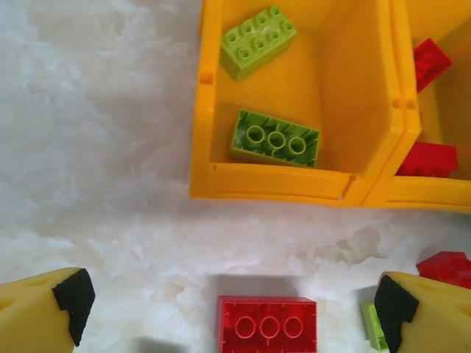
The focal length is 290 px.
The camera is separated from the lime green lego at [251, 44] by 22.7 cm.
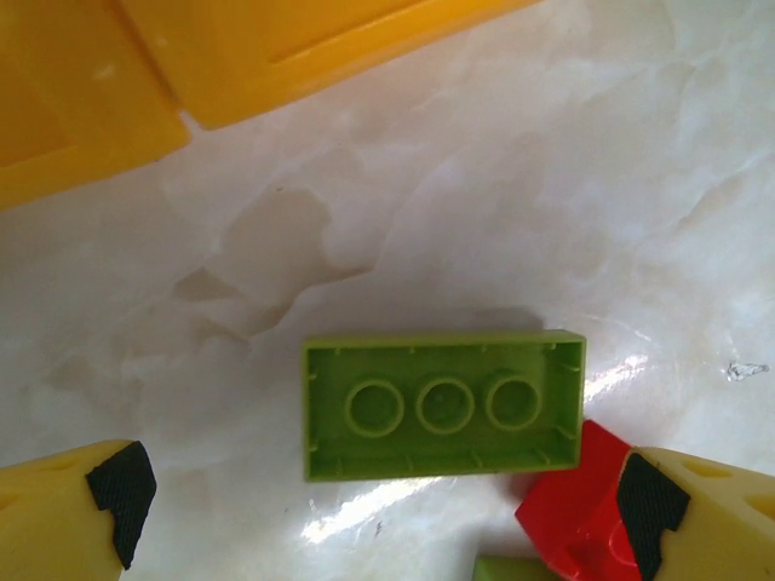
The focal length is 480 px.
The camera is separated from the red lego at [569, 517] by 10.8 cm.
